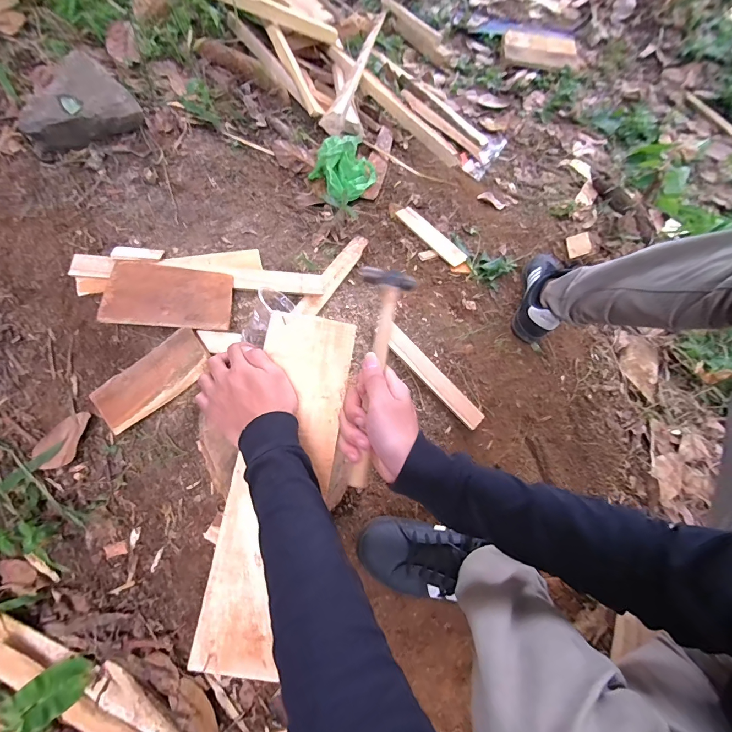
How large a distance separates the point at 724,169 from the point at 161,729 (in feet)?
7.782

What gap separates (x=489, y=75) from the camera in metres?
1.428

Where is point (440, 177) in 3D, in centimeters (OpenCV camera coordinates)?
(20.8, -52.9, 103.4)

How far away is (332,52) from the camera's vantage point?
1073 mm

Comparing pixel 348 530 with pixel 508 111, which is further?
pixel 508 111

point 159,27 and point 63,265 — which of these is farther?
point 159,27

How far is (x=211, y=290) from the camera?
1.995ft

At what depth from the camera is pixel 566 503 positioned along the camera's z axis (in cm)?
33.4

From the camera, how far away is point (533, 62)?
1471 millimetres

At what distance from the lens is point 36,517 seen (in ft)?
1.973

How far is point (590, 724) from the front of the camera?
19.5cm

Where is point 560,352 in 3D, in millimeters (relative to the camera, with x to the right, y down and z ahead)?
(452, -31, 854)

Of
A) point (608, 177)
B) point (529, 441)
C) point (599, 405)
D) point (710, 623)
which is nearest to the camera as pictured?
point (710, 623)

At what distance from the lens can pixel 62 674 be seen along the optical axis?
0.611m

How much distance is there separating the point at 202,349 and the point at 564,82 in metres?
1.741

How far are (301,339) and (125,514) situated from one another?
1.451 feet

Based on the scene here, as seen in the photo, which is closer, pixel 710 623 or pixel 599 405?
pixel 710 623

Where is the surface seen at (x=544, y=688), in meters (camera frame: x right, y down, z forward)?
(0.111, 0.201, 0.230)

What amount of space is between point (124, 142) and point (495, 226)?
83.6 cm

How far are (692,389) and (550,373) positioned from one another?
0.364m

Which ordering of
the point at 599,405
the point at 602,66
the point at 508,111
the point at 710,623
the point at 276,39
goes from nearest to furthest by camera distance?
1. the point at 710,623
2. the point at 599,405
3. the point at 276,39
4. the point at 508,111
5. the point at 602,66

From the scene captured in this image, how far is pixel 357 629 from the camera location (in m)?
0.254

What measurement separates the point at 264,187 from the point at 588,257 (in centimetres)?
87.6
